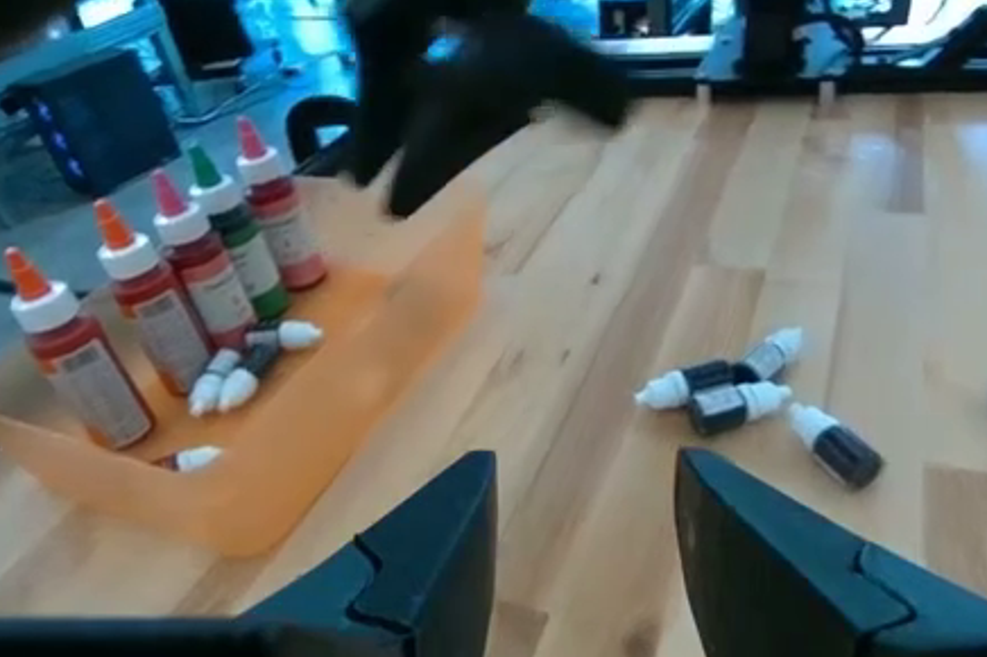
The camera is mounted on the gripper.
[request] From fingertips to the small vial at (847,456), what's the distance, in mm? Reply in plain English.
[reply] Straight-line range from the fingertips to the small vial at (847,456): 236 mm.
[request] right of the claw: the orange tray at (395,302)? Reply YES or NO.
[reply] NO
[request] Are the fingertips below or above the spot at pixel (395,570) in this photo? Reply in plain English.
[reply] The fingertips appear above the spot at pixel (395,570) in the photo.
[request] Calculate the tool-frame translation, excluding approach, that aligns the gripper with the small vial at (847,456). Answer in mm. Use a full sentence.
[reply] To center the small vial at (847,456) on the tool axis, the gripper moves 126 mm right and 88 mm down.
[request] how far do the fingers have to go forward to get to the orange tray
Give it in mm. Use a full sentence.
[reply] Only counting the approach direction, the orange tray is forward of the fingertip plane by 275 mm.
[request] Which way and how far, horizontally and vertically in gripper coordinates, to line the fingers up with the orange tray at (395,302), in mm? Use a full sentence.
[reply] The in-plane displacement from the gripper axis to the orange tray at (395,302) amounts to 78 mm left and 48 mm down.
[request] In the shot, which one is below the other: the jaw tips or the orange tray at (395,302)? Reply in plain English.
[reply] The jaw tips appear below the orange tray at (395,302) in the shot.
